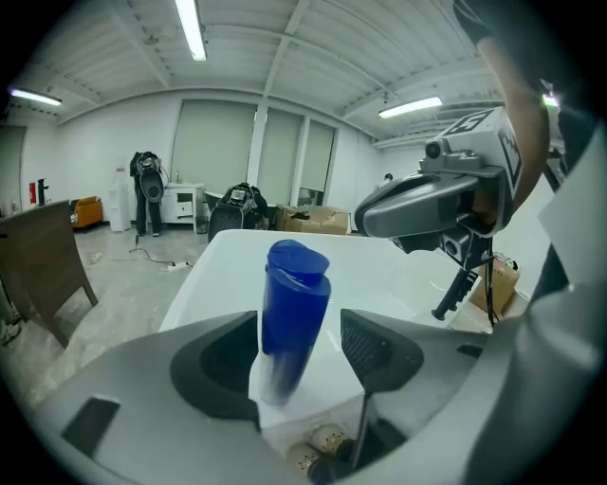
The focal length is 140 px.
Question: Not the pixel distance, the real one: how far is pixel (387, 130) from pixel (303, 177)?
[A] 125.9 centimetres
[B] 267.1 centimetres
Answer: [B] 267.1 centimetres

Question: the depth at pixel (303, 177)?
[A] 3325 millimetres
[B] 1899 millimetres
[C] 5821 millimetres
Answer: [A] 3325 millimetres

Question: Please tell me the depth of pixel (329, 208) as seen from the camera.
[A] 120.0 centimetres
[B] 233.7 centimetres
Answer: [B] 233.7 centimetres

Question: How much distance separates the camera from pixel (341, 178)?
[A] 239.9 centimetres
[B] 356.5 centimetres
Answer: [B] 356.5 centimetres

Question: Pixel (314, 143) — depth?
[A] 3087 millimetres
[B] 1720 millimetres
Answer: [A] 3087 millimetres

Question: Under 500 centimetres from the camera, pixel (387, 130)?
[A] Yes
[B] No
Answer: [A] Yes

